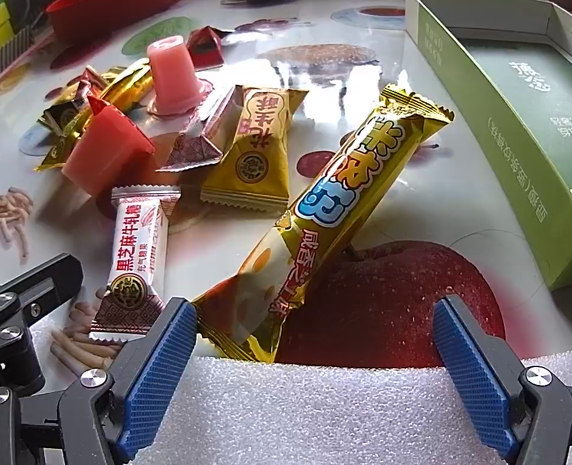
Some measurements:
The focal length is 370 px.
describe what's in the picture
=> A gripper with blue-padded fingers is over a shiny, fruit-patterned tabletop scattered with wrapped snacks and small red jelly cups, with an open green box at the right.
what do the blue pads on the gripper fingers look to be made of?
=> ribbed rubber or soft plastic
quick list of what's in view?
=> wrapped candies, long gold snack packet, red jelly cups, green box, patterned tabletop, gripper fingers
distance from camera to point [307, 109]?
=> It's 20.0cm away.
